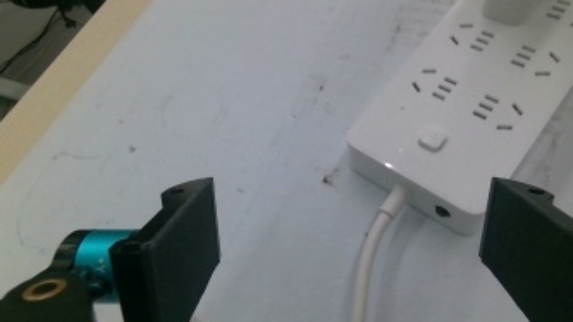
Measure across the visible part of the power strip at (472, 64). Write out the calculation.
Actual size ≈ 8.7 cm
Endpoints: (429, 35), (550, 117)
Size in the image = √((550 - 429)² + (117 - 35)²) = 146 px
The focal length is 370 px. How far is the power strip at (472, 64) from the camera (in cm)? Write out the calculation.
Distance from the camera = focal length · actual size / size in the image = 370 · 8.7 / 146 = 22.0 cm
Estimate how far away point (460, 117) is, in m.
0.20
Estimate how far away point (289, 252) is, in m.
0.22
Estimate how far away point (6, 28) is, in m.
1.55
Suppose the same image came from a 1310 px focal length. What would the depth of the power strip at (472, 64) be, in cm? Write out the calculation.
Distance from the camera = focal length · actual size / size in the image = 1310 · 8.7 / 146 = 78.1 cm
